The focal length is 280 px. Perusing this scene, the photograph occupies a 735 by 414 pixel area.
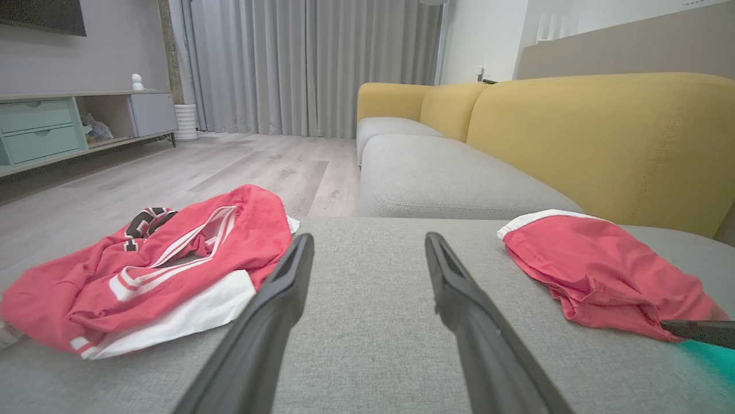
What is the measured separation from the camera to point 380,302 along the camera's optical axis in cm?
26.7

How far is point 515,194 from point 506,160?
0.566 m

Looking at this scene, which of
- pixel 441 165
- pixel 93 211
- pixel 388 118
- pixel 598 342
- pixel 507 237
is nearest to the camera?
pixel 598 342

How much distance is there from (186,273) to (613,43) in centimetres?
155.9

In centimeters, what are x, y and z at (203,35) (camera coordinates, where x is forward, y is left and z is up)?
(314.9, 190.3, 213.5)

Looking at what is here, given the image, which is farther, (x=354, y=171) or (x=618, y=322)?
(x=354, y=171)

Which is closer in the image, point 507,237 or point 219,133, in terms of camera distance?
point 507,237

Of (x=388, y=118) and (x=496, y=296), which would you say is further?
(x=388, y=118)

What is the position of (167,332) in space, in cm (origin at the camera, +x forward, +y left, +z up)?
(20.8, 15.2, -8.6)

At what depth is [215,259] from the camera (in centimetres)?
25.9

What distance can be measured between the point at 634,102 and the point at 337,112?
10.675ft

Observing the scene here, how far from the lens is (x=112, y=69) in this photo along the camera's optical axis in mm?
2206

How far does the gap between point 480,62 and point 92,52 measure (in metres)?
2.993

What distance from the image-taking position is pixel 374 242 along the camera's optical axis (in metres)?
0.379

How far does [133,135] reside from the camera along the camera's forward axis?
2.091 m

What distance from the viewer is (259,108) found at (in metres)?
3.477

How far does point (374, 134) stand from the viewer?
68.14 inches

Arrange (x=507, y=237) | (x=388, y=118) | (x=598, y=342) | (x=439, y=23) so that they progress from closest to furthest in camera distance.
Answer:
(x=598, y=342)
(x=507, y=237)
(x=388, y=118)
(x=439, y=23)

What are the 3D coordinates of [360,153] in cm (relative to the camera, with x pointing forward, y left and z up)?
(187.6, 4.6, 44.5)

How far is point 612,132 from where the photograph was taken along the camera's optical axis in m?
0.705

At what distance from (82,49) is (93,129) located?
63.8 centimetres

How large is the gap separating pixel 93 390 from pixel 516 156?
128.8 centimetres

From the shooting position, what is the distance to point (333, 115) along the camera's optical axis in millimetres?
3560
